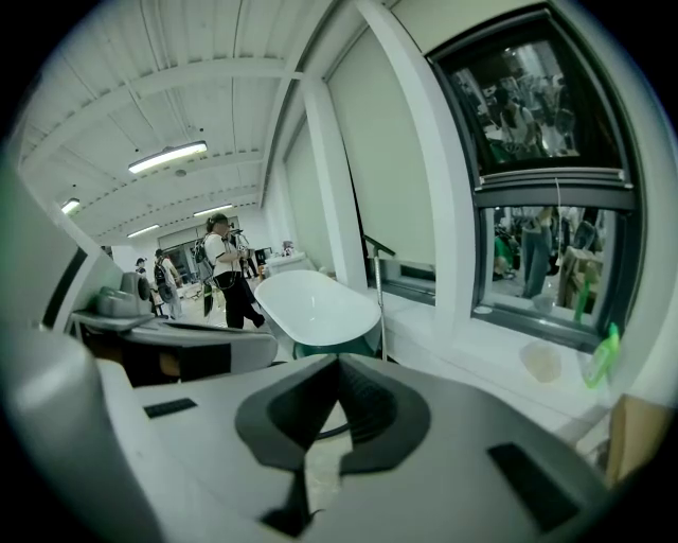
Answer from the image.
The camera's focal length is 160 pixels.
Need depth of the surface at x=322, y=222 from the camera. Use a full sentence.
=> The surface at x=322, y=222 appears at a camera distance of 74.8 inches.
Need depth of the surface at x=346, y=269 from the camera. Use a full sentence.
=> The surface at x=346, y=269 appears at a camera distance of 53.8 inches.
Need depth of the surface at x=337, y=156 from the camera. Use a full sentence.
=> The surface at x=337, y=156 appears at a camera distance of 47.3 inches.
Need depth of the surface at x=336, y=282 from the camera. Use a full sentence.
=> The surface at x=336, y=282 appears at a camera distance of 57.7 inches.
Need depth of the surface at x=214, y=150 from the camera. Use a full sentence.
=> The surface at x=214, y=150 appears at a camera distance of 79.4 inches.
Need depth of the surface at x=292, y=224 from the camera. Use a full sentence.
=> The surface at x=292, y=224 appears at a camera distance of 113.4 inches.
